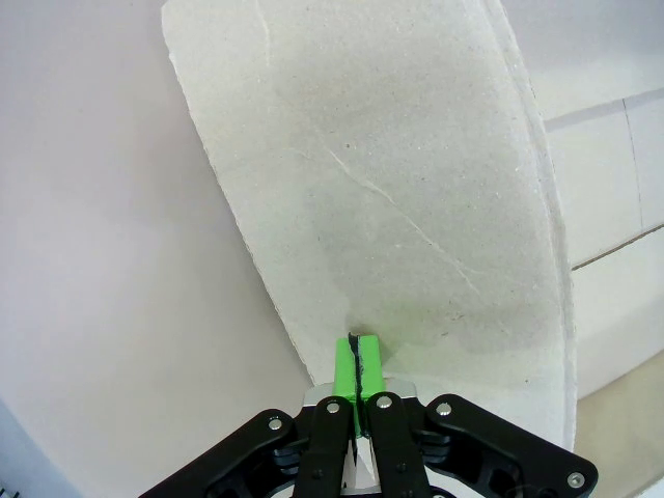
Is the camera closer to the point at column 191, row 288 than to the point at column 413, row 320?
No
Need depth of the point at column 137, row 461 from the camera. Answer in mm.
278
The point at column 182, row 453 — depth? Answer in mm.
269
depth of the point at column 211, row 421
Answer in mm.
253
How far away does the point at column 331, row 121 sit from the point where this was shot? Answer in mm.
115
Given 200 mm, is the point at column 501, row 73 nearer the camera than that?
Yes
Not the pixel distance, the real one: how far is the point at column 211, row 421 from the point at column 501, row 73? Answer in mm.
278
